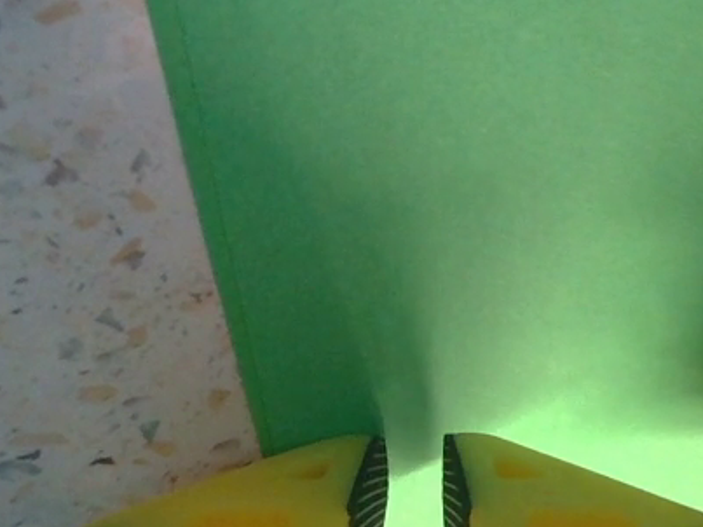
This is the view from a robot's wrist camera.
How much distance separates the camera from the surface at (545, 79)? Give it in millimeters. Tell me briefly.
The surface at (545, 79) lies at roughly 78 mm from the camera.
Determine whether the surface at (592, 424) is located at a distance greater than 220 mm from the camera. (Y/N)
N
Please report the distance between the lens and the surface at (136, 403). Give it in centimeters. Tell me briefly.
Relative to the camera, the surface at (136, 403) sits at a depth of 7.5 cm.
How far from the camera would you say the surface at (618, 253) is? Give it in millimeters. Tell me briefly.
In camera coordinates, the surface at (618, 253) has a depth of 96 mm.
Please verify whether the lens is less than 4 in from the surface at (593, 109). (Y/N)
Y
